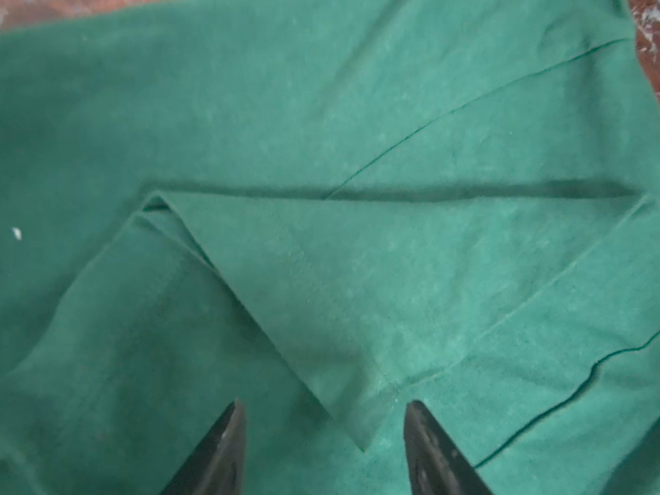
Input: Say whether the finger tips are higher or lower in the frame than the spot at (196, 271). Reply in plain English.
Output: The finger tips are lower in the frame.
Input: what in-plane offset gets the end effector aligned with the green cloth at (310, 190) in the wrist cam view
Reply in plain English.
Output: Just 5 millimeters to the left and 48 millimeters up.
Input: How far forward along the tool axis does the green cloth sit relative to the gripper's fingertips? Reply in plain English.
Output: 62 millimeters from the fingertips.
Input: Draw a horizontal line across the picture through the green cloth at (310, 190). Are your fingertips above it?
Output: No.
